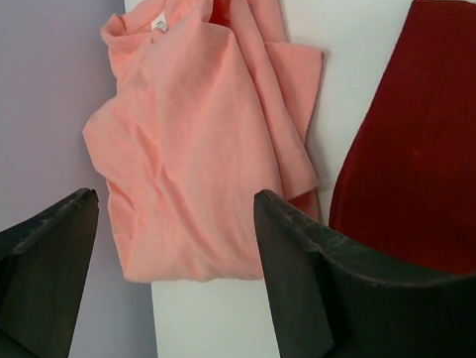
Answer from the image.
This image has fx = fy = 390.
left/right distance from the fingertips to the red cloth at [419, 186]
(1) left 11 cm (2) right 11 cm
(2)

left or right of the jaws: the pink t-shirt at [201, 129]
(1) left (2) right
(2)

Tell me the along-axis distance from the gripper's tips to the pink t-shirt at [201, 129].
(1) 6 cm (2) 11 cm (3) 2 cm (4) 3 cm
(2)

